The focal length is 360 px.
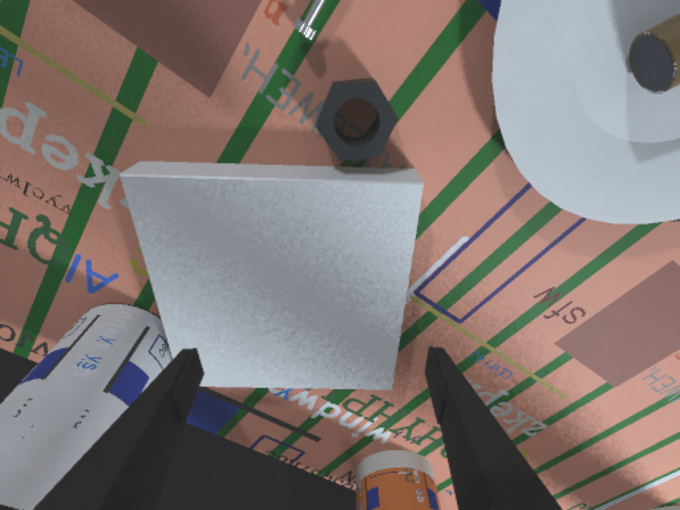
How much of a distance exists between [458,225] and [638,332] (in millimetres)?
158

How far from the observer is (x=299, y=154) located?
185 mm

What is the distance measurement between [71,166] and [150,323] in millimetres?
99

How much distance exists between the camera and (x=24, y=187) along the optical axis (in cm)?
19.4

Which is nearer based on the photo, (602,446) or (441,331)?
(441,331)

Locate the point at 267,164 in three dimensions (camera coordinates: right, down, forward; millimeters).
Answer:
(-37, -47, 188)

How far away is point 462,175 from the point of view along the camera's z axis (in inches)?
7.53

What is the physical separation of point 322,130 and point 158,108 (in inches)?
3.18

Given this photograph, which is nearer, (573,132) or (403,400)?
(573,132)

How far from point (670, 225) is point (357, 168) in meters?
0.18

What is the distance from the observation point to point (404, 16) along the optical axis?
15.5 cm

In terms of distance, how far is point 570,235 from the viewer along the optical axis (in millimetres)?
210

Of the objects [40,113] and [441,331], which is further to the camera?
[441,331]

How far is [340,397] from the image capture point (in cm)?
28.1

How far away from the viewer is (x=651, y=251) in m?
0.21

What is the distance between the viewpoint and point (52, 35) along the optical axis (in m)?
0.16

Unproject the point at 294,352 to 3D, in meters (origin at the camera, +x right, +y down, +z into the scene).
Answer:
(-0.028, 0.060, 0.225)
